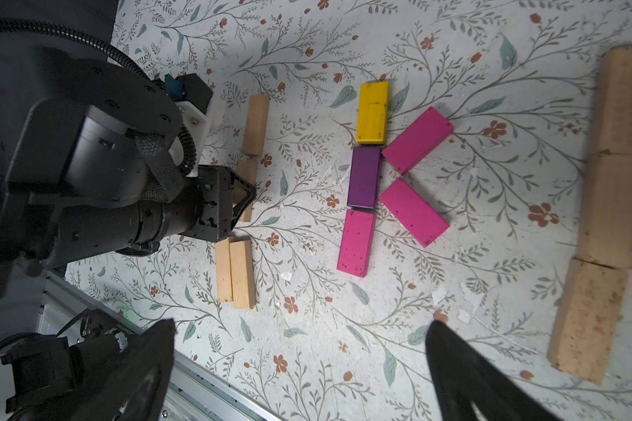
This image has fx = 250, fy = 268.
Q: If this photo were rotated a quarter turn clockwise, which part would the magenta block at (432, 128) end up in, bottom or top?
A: Bottom
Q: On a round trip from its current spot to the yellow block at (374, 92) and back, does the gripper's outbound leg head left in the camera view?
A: No
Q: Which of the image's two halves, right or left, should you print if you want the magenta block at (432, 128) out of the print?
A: Left
